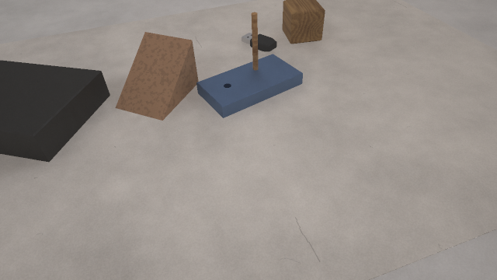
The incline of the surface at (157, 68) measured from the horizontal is 35 degrees.
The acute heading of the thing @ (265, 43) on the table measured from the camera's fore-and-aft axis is 48 degrees.
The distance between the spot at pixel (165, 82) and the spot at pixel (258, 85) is 6.9 cm.
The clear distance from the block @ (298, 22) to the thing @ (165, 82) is 9.9 cm.
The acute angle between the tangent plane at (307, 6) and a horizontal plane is 1 degree.
